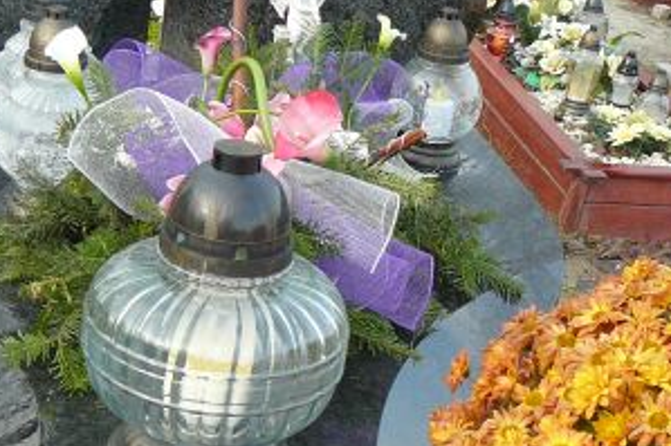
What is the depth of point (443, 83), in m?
2.37
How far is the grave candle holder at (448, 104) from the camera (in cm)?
243.3
